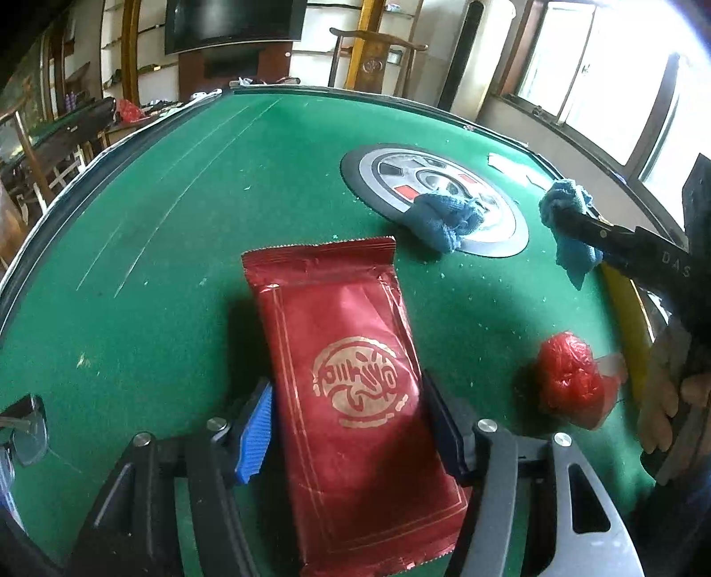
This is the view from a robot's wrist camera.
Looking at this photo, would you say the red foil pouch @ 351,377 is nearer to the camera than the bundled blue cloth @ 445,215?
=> yes
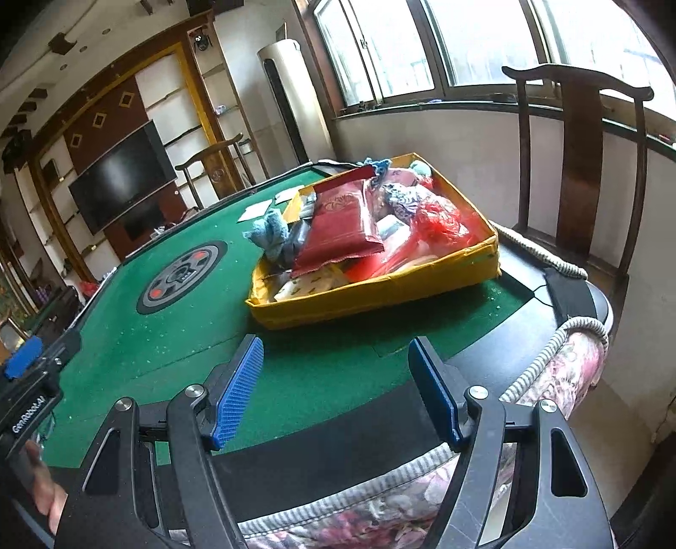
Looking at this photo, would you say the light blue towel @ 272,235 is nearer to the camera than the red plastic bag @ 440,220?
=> no
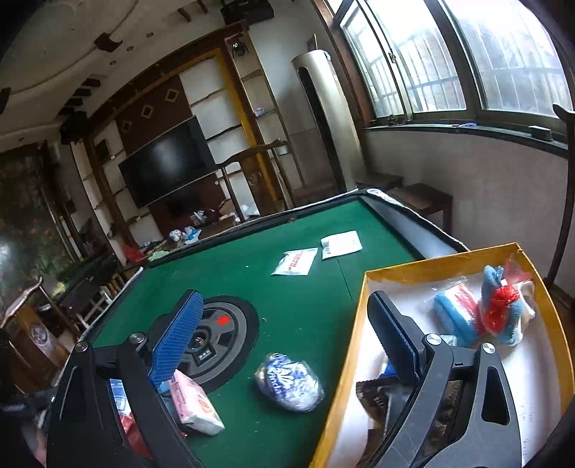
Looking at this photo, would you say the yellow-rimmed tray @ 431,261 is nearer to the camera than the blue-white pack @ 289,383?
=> no
